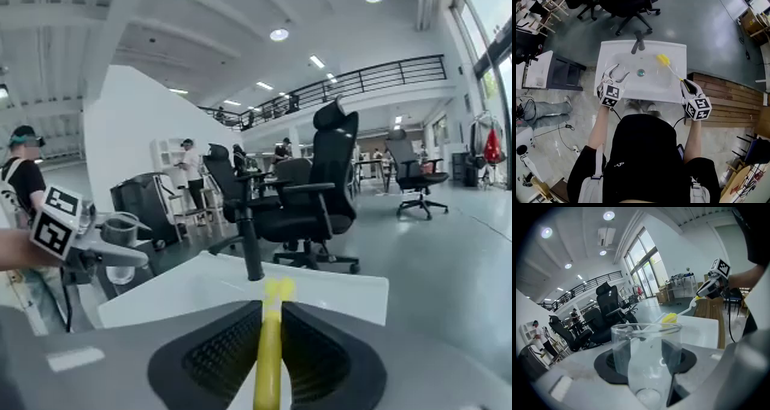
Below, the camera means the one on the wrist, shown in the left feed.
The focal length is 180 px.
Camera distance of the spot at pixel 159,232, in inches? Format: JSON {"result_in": 94.2}
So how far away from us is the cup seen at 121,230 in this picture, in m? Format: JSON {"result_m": 0.275}
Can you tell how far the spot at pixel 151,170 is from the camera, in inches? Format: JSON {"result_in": 132.3}
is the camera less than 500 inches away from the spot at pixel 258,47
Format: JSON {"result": true}
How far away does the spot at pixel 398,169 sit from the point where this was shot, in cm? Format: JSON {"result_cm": 181.3}
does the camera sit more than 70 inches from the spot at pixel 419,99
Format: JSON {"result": true}
